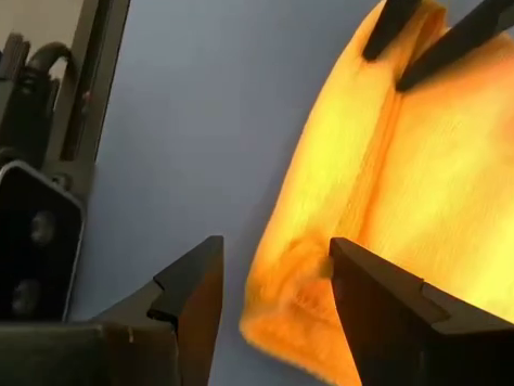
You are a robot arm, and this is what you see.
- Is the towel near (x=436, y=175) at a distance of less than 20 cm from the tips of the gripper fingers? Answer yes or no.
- yes
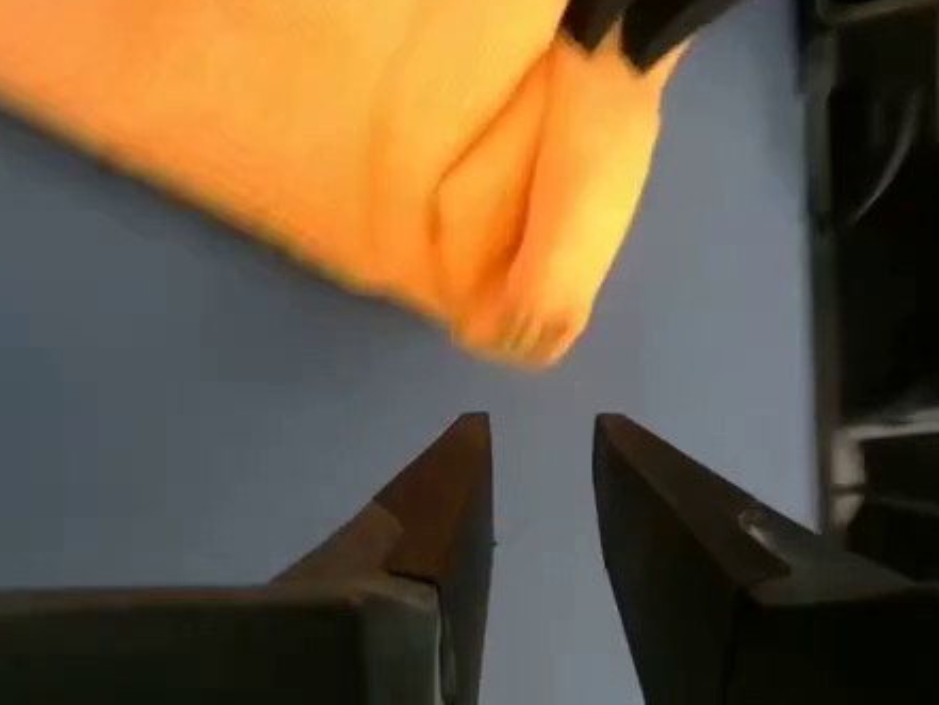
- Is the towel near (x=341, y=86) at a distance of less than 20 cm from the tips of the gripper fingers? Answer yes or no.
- yes
